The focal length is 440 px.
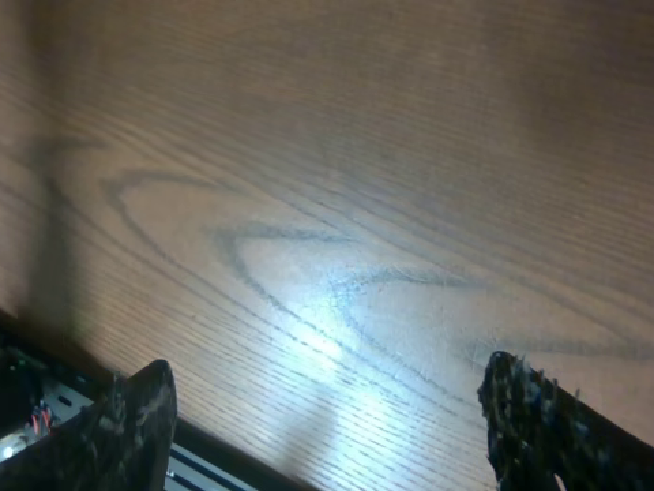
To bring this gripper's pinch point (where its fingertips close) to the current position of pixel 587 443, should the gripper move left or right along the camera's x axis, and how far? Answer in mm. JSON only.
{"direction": "right", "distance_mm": 43}

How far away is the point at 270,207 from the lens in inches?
12.67

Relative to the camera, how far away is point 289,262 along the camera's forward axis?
0.323m

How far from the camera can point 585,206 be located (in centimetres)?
26.3

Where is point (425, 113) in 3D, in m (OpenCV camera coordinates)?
(0.063, -0.084, 0.282)

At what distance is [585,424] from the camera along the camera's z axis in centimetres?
7.2

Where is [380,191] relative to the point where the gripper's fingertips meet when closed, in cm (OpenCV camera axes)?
(3.8, -7.0, 20.2)

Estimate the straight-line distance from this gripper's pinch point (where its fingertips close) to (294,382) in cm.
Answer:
25.1

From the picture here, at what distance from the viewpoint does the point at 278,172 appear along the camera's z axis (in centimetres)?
31.6

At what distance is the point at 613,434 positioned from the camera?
69mm

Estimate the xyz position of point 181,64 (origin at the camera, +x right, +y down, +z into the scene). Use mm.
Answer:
(-108, -135, 326)

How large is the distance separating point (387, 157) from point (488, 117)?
2.59 inches

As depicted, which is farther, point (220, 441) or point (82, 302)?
point (82, 302)

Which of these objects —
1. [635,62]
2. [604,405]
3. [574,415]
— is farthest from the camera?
[604,405]

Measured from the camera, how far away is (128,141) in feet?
1.146

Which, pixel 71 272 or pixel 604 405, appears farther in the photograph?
pixel 71 272

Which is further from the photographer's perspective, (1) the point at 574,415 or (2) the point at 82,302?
(2) the point at 82,302

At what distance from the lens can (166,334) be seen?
1.196 feet

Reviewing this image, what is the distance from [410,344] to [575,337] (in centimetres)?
10.1

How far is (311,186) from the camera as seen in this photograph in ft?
1.019

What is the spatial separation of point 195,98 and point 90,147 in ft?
0.353

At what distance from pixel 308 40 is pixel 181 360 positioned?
0.872 ft

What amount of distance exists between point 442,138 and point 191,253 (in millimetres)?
205

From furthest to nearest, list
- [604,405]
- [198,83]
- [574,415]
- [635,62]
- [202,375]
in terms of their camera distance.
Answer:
[202,375] > [198,83] > [604,405] > [635,62] > [574,415]

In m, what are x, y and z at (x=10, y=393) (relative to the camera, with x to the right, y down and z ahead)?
(-0.265, 0.124, 0.362)

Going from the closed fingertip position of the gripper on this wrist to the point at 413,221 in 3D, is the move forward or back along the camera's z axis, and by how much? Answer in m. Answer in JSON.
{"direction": "forward", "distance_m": 0.199}

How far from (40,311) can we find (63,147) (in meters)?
0.154
